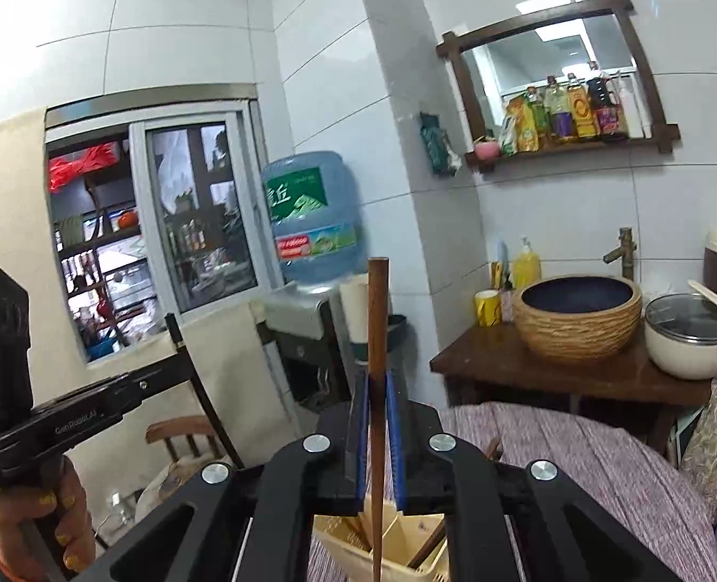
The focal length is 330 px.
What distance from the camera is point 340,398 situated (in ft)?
3.110

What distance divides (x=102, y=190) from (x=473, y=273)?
1404 mm

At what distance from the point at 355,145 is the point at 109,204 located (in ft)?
3.005

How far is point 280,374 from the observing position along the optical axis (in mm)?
1156

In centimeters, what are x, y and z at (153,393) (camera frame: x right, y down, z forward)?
(-12.4, 6.1, 16.3)

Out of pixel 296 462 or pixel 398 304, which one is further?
pixel 398 304

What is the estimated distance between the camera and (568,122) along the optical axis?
744mm

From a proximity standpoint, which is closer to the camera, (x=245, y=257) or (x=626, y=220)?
(x=626, y=220)

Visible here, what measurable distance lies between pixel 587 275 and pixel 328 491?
1.076 m

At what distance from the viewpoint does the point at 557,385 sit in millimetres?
647

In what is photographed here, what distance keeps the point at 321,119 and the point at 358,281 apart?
24.42 inches

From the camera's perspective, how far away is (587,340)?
614mm

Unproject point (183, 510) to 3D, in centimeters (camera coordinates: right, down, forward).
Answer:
(-4.2, 5.1, 5.6)

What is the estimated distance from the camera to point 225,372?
1.018 metres

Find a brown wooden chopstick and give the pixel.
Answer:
(376,313)

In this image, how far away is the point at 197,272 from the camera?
1.031 m

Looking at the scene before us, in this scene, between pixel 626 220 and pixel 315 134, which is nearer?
pixel 626 220

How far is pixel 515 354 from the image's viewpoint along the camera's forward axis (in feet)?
2.712
